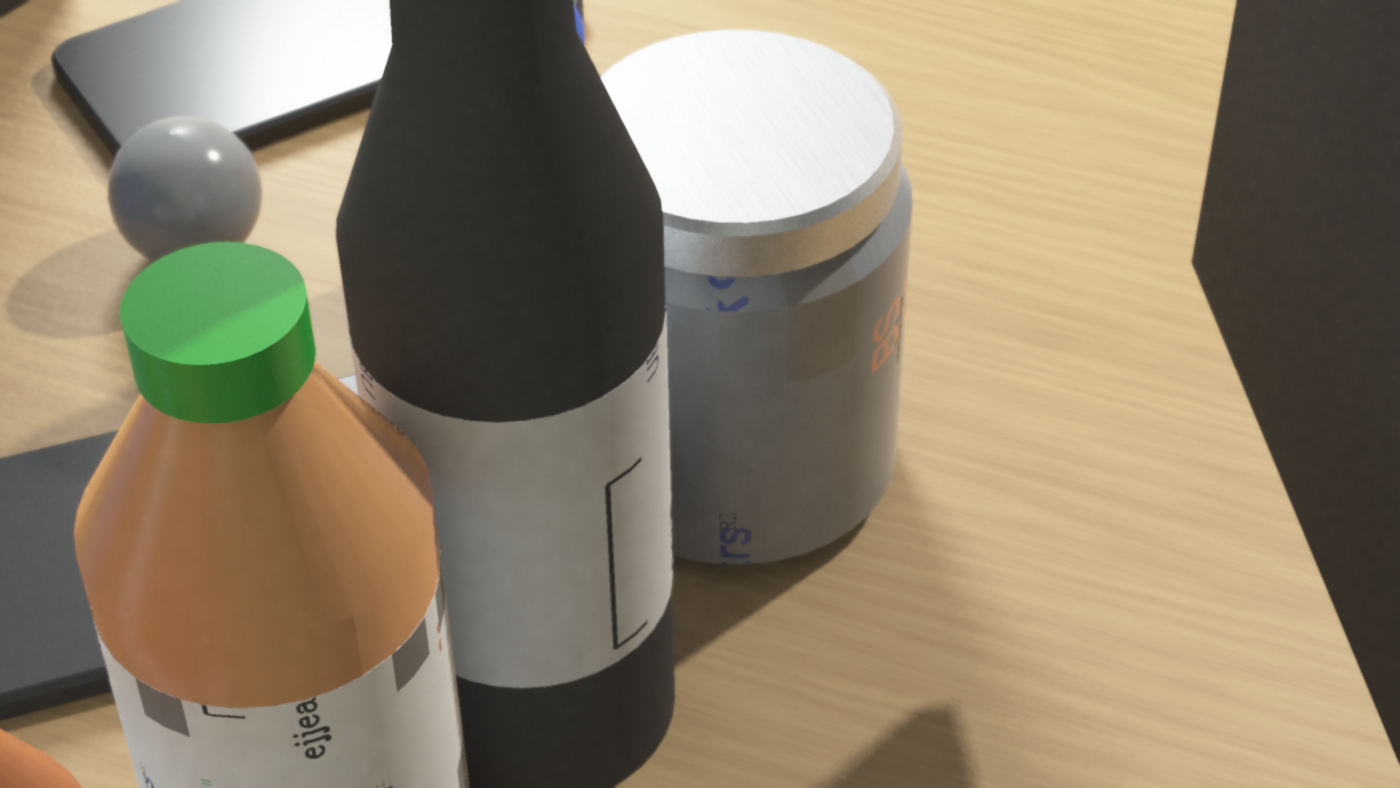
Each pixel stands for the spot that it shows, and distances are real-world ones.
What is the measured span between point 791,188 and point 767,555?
97 mm

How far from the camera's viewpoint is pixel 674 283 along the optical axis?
51.2cm

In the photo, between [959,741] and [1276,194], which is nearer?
[1276,194]

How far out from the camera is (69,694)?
0.54 metres

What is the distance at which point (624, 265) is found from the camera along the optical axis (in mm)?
433

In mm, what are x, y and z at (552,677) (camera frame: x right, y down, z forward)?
(-30, 57, 493)

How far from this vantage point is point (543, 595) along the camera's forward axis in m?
0.47

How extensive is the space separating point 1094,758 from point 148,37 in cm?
35.6

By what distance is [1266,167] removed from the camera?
1.541 feet

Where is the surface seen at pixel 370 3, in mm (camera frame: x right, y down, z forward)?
(-97, -115, 723)

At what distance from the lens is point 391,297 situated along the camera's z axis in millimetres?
430

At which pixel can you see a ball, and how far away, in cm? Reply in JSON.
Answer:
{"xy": [183, 187], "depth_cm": 62.2}

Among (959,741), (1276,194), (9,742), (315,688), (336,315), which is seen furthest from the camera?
(336,315)

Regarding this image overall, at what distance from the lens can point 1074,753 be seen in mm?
531

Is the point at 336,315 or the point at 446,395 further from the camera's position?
the point at 336,315

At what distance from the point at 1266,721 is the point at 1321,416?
109mm

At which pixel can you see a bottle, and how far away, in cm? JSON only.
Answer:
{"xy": [263, 550], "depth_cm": 40.4}

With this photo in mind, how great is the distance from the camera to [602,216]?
0.43 m

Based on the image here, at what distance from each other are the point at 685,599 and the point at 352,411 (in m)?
0.16
